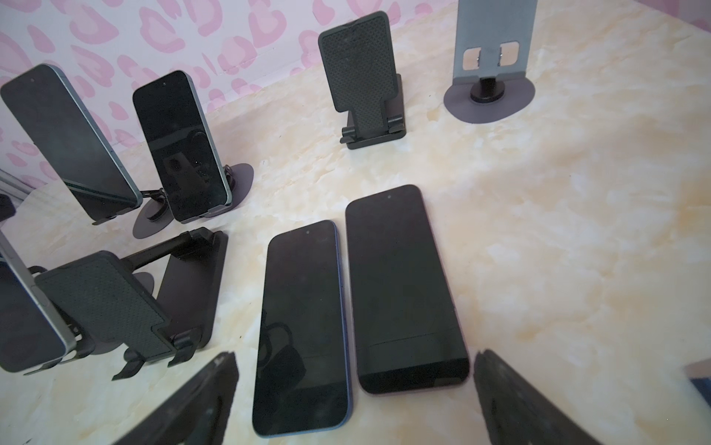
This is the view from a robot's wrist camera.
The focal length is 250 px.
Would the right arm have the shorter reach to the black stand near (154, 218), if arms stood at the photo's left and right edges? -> No
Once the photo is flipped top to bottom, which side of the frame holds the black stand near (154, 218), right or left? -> Left
